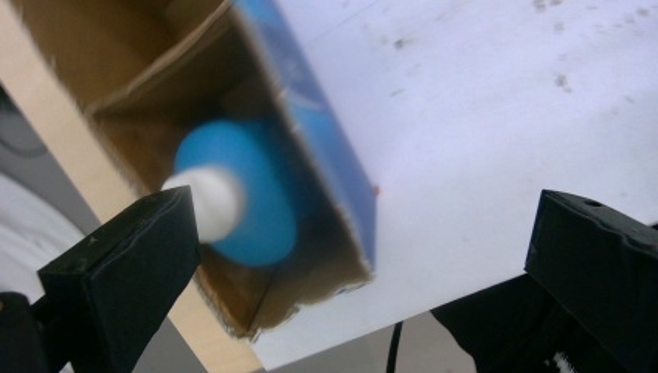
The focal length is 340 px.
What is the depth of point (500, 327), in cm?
47.6
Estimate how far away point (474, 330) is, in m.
0.49
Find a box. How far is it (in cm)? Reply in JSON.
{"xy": [163, 66], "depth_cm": 16.1}
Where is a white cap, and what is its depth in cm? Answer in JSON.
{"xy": [218, 191], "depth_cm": 14.0}
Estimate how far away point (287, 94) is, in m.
0.16
